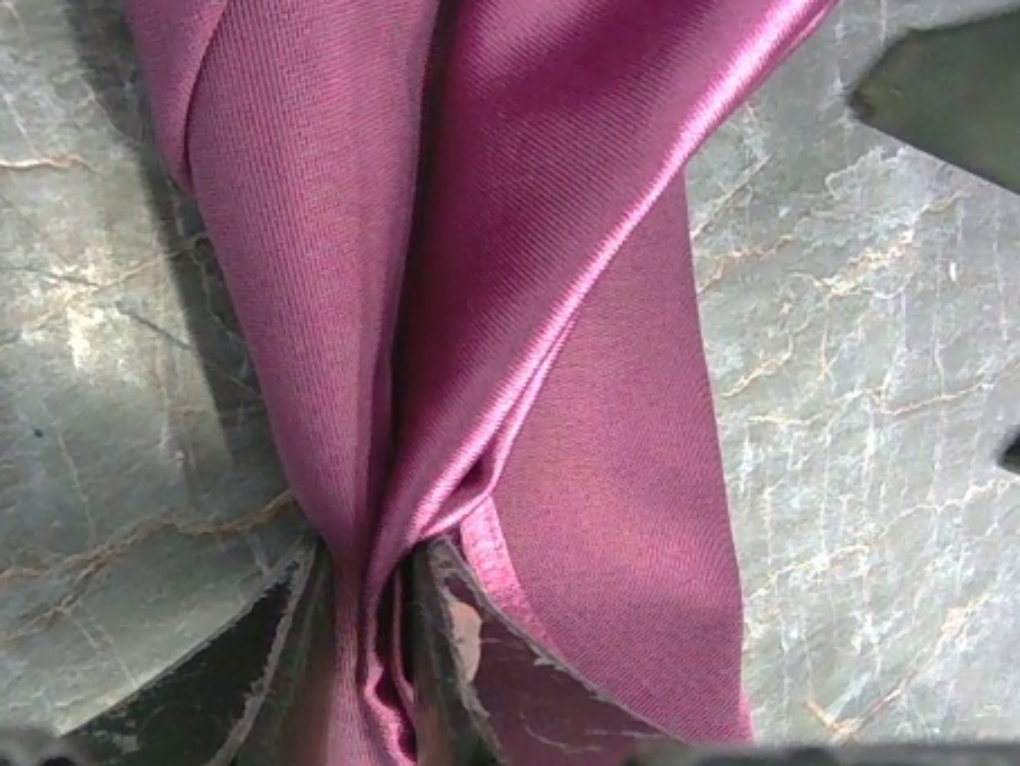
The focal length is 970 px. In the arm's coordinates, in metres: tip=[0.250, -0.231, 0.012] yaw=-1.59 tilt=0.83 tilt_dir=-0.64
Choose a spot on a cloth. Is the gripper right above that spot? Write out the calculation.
Cloth: pixel (445, 64)
Going straight down, the gripper lands at: (366, 557)
Offset right in the image ≈ 0.013 m
Offset up in the image ≈ 0.072 m
Image right, in the arm's axes = (cos(yaw), sin(yaw)) = (cos(-1.59), sin(-1.59)) = (-0.019, -1.000)
Image up, in the arm's axes = (-sin(yaw), cos(yaw)) = (1.000, -0.019)
Move = offset right × image right + offset up × image up = 0.013 × (-0.019, -1.000) + 0.072 × (1.000, -0.019) = (0.072, -0.014) m
Target = tip + move = (0.250, -0.231) + (0.072, -0.014) = (0.322, -0.245) m
Distance to move = √(0.072² + (-0.014)²) = 0.073 m
Lined up (within 0.02 m)? 0.073 ≥ 0.02, so no
